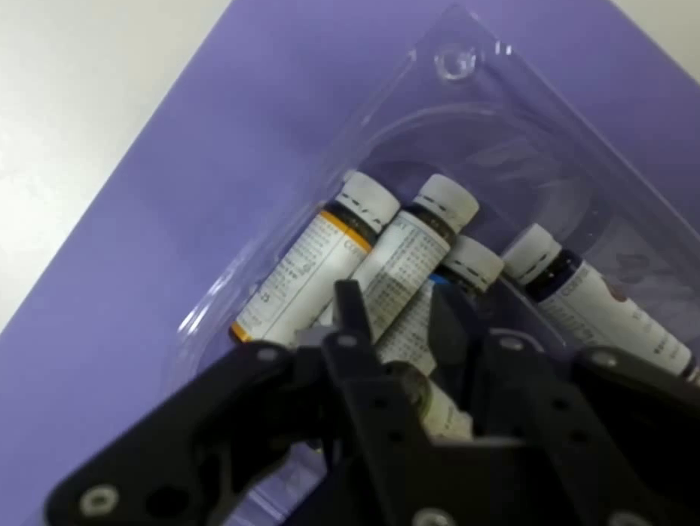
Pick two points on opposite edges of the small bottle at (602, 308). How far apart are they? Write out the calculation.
Real span ≈ 2.4 cm
Edge pixels: (578, 339), (618, 290)
Span in pixels = √((618 − 578)² + (339 − 290)²) = 63 px
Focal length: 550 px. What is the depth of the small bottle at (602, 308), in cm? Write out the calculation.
Depth = focal length × real span ÷ span in pixels = 550 × 2.4 ÷ 63 = 21.0 cm
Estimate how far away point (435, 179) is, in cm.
20.2
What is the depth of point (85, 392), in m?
0.220
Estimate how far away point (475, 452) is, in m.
0.095
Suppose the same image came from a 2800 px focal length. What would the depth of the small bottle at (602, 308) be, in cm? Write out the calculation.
Depth = focal length × real span ÷ span in pixels = 2800 × 2.4 ÷ 63 = 106.7 cm
